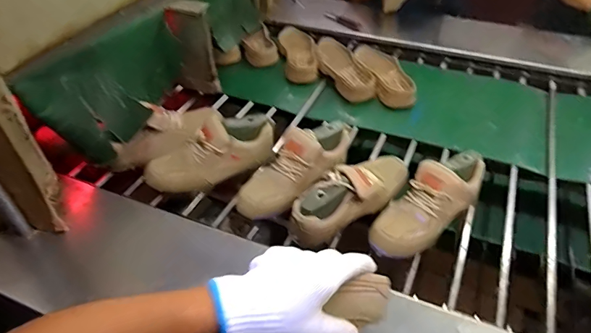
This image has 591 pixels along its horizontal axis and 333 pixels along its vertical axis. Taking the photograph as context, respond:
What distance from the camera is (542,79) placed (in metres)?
1.08

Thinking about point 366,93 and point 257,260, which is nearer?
point 257,260

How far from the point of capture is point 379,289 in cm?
45.8

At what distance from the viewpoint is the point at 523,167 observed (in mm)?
864

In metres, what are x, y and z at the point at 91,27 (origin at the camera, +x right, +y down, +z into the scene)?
(-0.380, -0.260, 0.764)

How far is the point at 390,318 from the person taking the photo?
59.8 centimetres

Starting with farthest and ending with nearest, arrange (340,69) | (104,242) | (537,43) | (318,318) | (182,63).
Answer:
(537,43) > (340,69) > (182,63) > (104,242) > (318,318)

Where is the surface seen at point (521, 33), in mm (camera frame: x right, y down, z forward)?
(703, -413, 1273)

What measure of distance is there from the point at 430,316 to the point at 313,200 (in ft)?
0.80

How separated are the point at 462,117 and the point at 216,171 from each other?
0.62 meters

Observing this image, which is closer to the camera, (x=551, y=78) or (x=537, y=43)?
(x=551, y=78)

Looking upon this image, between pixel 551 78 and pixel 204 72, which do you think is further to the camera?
pixel 551 78

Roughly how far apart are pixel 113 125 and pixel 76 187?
5.64 inches

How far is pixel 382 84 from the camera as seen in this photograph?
1.01 metres

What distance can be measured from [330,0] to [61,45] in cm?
93.4

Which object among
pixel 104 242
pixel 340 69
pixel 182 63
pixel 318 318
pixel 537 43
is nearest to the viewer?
pixel 318 318

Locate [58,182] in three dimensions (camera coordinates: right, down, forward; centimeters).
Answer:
(-43.4, 3.0, 75.1)

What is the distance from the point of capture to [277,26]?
50.79 inches

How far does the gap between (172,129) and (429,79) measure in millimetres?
685

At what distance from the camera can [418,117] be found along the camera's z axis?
1012mm

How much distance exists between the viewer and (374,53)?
3.834ft

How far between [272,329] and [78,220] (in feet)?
1.73

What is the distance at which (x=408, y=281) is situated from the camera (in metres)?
0.68
